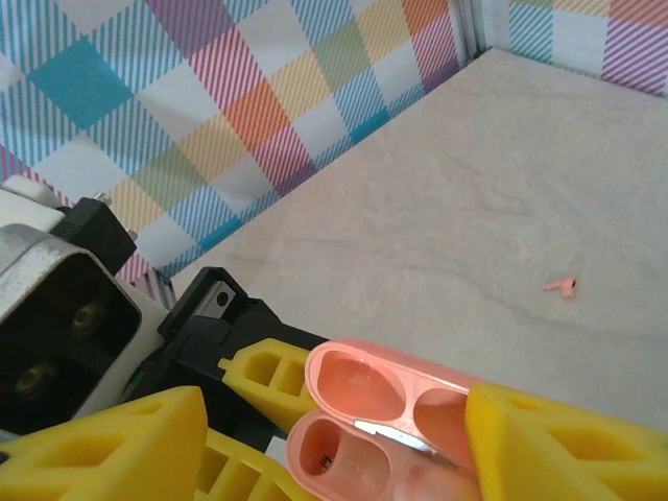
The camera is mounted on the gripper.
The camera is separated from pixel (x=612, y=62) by 56.6 cm.
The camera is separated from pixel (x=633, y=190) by 46.2 cm.
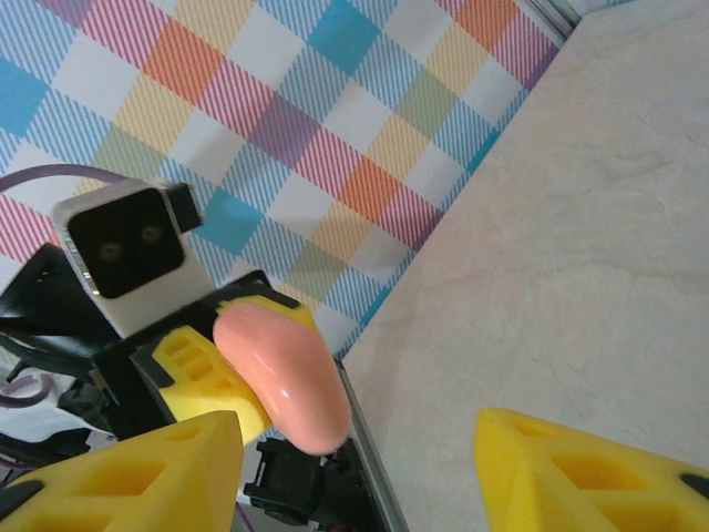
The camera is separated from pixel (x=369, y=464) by 57.3 cm.
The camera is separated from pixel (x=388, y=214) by 78.5 cm.
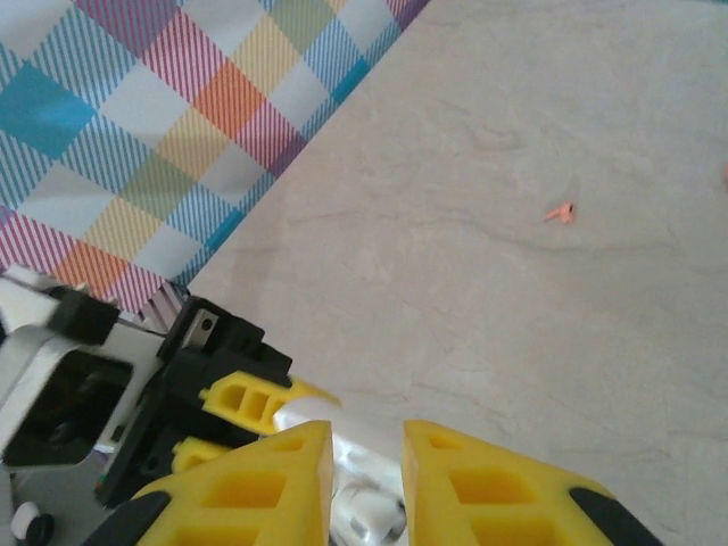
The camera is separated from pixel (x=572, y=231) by 46.7 cm.
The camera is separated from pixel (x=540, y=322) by 44.8 cm.
